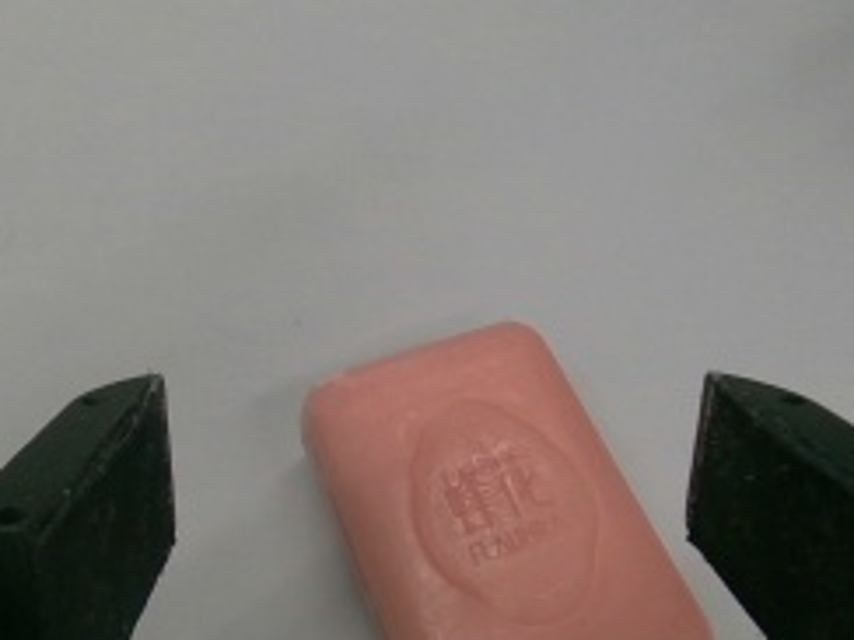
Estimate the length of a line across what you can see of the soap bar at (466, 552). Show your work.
Physical span ~ 5.0 cm
Opposite edges: (368, 597), (624, 483)
Apparent span = sqrt((624 - 368)**2 + (597 - 483)**2) = 280 px
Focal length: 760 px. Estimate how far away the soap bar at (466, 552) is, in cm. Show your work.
Depth = focal length * physical span / apparent span = 760 * 5.0 / 280 = 13.6 cm
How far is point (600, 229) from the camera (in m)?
0.20
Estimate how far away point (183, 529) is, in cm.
15.9
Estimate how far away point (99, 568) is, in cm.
7.7
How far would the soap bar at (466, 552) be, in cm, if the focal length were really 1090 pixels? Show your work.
Depth = focal length * physical span / apparent span = 1090 * 5.0 / 280 = 19.5 cm
